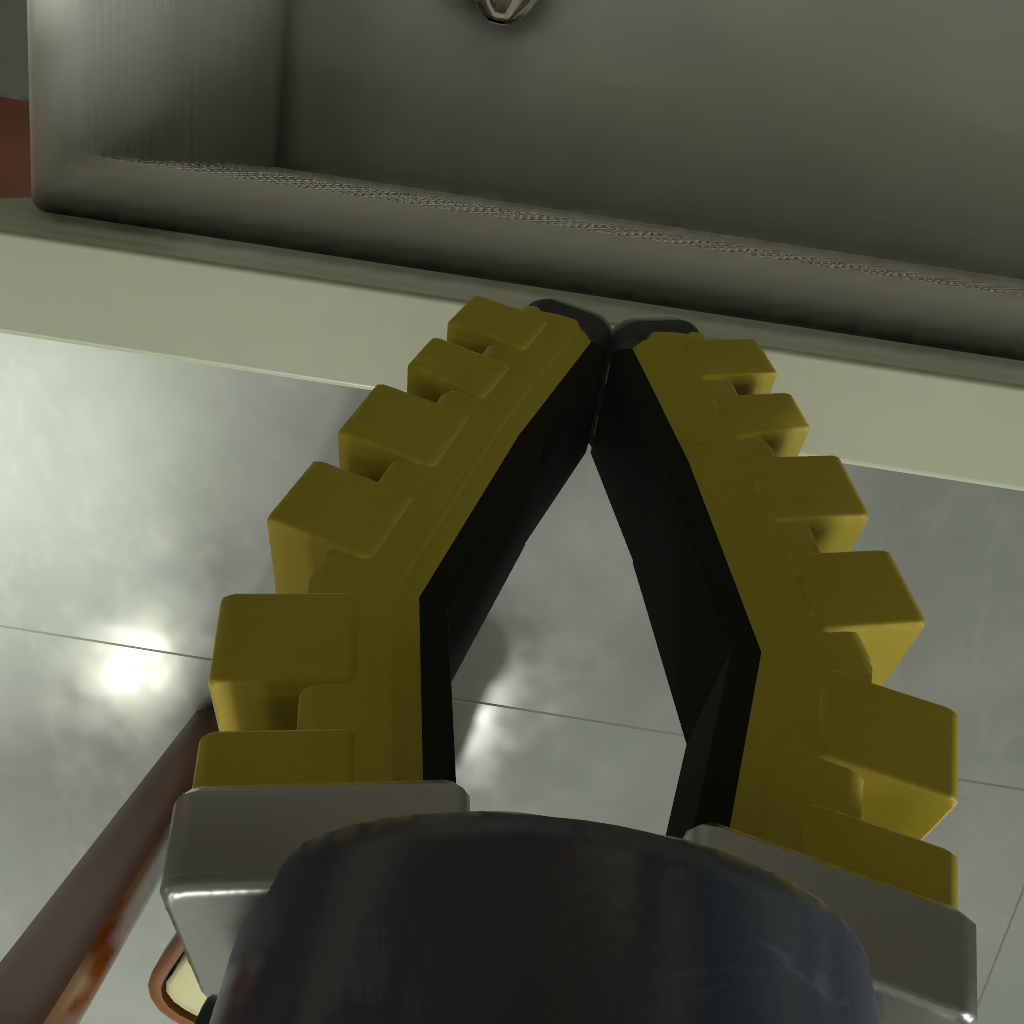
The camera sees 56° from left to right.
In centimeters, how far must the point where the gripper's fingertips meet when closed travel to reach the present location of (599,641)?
99.0

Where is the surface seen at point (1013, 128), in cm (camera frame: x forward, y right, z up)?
(29.0, 15.2, 11.6)

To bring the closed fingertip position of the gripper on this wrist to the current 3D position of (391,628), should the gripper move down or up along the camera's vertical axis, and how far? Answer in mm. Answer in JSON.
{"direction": "down", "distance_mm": 19}

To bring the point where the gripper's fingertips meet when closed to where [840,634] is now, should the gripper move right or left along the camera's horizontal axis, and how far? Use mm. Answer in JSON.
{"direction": "right", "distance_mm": 21}

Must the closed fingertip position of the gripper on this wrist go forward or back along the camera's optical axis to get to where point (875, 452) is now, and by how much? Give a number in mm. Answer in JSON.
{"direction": "forward", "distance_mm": 43}

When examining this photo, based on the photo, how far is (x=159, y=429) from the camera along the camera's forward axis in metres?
1.048

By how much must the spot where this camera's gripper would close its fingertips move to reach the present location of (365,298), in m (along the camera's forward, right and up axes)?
(0.041, -0.035, 0.028)

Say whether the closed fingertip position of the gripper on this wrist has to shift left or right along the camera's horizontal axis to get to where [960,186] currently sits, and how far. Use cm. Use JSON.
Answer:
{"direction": "right", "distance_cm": 12.8}

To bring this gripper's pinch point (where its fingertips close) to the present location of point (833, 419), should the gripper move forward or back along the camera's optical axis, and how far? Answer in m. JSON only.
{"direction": "forward", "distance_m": 0.042}

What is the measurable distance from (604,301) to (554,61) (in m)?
0.141

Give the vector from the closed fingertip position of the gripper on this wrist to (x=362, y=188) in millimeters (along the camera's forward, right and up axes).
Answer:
(115, -48, 71)

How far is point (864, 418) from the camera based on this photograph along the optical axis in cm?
16.3

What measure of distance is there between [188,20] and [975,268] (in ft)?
0.785

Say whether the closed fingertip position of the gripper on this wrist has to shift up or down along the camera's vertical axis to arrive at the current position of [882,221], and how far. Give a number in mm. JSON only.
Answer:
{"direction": "up", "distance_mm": 83}

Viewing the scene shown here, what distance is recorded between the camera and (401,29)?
0.959 ft

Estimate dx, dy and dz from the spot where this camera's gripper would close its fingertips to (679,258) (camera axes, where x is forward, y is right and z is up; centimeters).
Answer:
(6.5, 2.2, 4.1)

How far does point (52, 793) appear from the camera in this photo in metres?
1.215

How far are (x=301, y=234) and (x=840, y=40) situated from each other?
190 millimetres

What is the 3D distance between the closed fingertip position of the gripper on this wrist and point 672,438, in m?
0.014

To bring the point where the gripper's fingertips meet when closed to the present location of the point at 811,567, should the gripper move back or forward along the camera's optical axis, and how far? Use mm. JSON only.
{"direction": "back", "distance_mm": 26}
